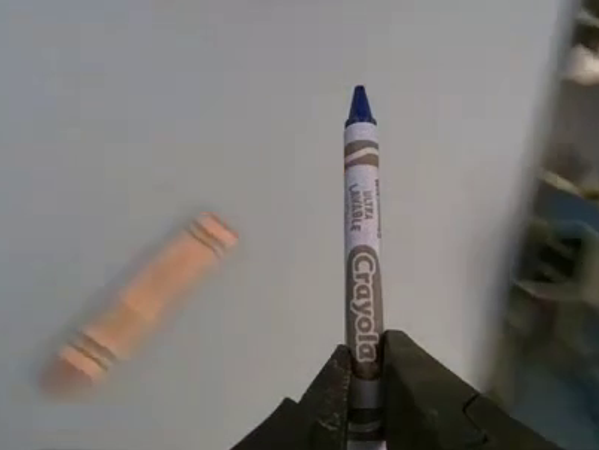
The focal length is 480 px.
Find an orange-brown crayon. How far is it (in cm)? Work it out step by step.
Pixel: (105, 343)
Edges: (54, 391), (225, 225)
Apparent size = sqrt((225 - 54)^2 + (391 - 225)^2) = 238 px
Real size: about 8.9 cm
Depth = focal length * real size / apparent size = 480 * 8.9 / 238 = 17.9 cm
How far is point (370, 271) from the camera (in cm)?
10.2
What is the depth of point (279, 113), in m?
0.22
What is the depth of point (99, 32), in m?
0.18
